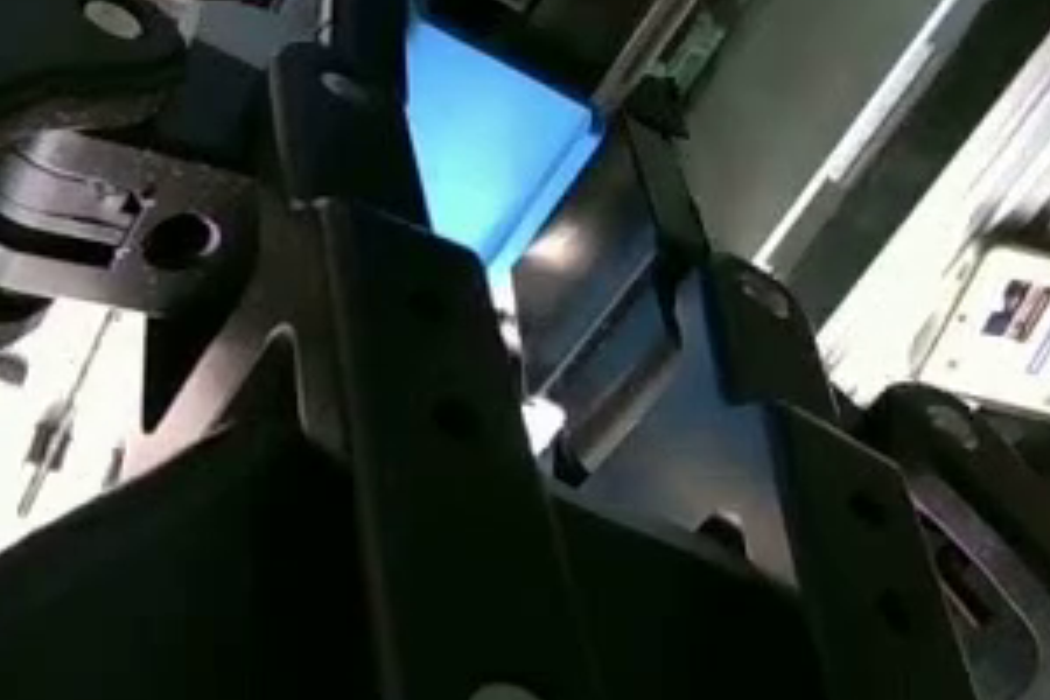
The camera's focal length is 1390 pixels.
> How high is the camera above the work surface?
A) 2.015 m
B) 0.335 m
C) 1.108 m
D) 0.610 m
B
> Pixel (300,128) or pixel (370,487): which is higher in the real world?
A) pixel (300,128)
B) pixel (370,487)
B
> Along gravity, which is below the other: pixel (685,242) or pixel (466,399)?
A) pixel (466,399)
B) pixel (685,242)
B
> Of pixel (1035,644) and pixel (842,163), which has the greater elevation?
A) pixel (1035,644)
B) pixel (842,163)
A
